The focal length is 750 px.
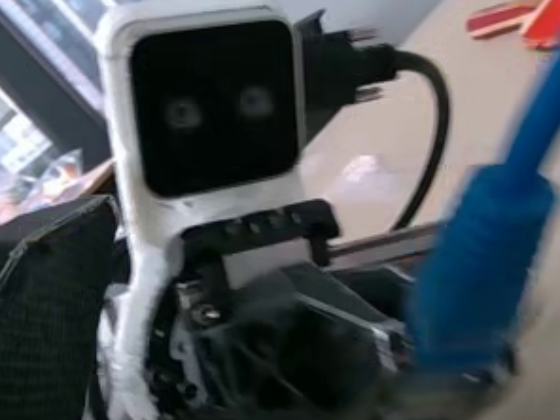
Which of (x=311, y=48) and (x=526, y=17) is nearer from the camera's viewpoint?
(x=311, y=48)

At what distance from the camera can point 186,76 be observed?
174 millimetres

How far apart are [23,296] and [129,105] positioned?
106 millimetres

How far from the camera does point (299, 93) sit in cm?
18.4

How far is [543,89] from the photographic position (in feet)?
0.306

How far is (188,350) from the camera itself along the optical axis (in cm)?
17.6

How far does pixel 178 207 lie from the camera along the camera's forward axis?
0.187 m

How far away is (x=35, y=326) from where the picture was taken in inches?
3.04

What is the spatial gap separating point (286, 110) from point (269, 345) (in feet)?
0.187

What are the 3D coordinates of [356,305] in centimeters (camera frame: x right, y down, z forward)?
(1.7, 2.0, 16.4)

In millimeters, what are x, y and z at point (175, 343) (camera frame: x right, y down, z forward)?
(-24, 31, 181)

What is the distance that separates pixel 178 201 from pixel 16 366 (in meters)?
0.115

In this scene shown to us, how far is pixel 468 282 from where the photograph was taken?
0.106 m

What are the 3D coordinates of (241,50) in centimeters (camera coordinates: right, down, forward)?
(-0.9, -3.8, 17.6)

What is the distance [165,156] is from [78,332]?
0.314 ft

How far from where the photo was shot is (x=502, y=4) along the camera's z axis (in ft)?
2.109

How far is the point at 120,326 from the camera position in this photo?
0.187m

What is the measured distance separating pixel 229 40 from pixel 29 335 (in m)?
0.112

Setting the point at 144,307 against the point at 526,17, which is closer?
the point at 144,307
